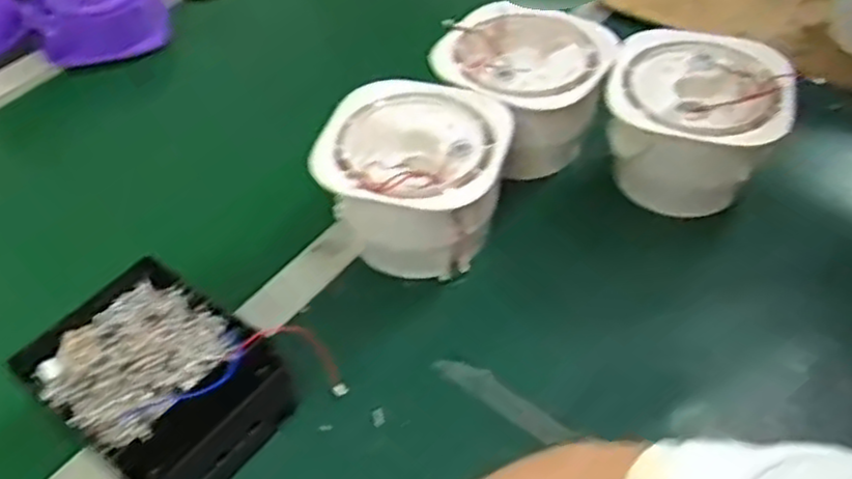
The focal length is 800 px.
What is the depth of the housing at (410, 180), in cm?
62.3
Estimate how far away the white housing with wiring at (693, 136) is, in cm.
64.7
